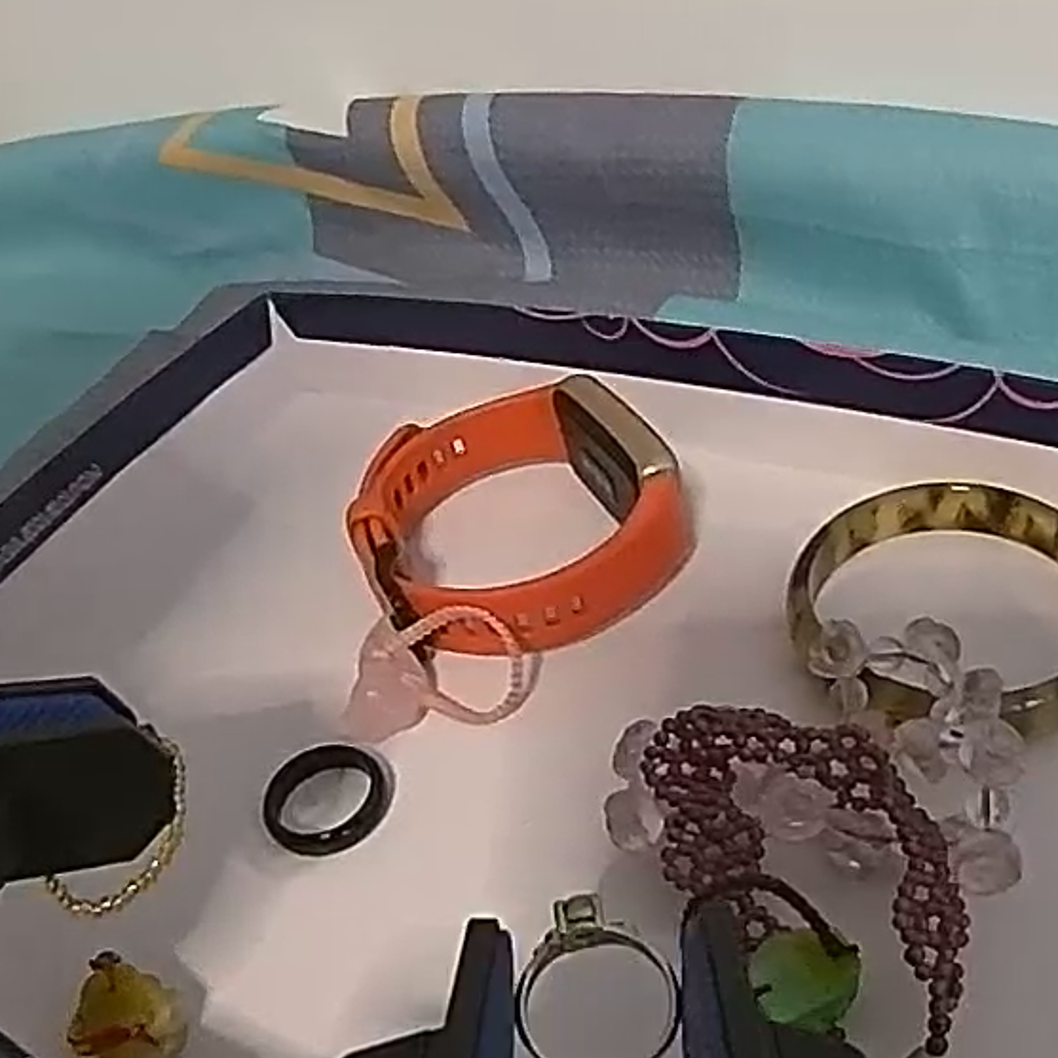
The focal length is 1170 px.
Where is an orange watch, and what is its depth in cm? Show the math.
Pixel: (578, 418)
Edges: (365, 574), (679, 475)
Span in the image = √((679 - 365)² + (574 - 475)²) = 329 px
Actual span ≈ 6.1 cm
Depth = focal length × actual span / span in the image = 1170 × 6.1 / 329 = 21.7 cm
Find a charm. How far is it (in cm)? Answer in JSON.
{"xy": [133, 1028], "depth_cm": 15.8}
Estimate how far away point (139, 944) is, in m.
0.182
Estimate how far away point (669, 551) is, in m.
0.215
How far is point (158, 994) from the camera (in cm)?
16.4
